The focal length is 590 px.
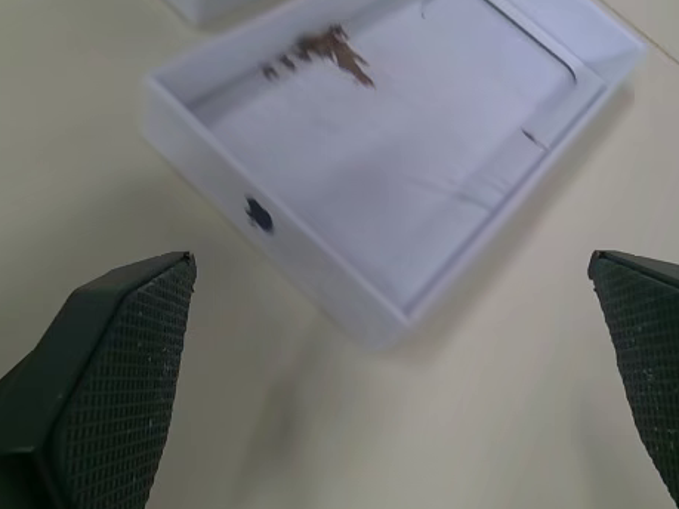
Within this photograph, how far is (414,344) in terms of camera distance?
17.1cm

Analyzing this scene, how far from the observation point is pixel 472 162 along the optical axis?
0.716 feet

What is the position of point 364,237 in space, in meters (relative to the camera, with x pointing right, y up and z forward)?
(0.008, 0.005, 0.185)

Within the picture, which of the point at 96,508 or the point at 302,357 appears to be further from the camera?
the point at 302,357

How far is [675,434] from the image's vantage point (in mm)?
79

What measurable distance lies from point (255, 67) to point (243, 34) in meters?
0.014

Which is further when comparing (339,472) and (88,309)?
(339,472)

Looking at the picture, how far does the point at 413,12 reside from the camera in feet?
0.827

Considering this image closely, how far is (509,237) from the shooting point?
203 mm

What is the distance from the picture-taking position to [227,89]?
19.6 centimetres

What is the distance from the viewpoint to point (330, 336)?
0.165 m

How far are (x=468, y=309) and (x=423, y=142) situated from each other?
0.223 feet

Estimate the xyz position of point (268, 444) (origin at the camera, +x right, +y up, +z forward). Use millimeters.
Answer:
(-17, -46, 144)

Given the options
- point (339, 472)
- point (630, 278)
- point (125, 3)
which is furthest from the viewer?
point (125, 3)

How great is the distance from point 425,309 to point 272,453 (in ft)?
0.194

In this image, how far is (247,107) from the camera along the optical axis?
195 mm

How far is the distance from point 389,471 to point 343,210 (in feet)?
0.261

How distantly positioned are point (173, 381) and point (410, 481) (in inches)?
3.26

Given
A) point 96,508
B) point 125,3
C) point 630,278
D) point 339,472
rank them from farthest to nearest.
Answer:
point 125,3 → point 339,472 → point 630,278 → point 96,508

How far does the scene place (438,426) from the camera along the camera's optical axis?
0.160 meters

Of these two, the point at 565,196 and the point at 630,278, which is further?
the point at 565,196

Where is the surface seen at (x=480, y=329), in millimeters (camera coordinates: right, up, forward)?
(43, -23, 179)

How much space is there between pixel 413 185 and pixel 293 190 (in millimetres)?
44
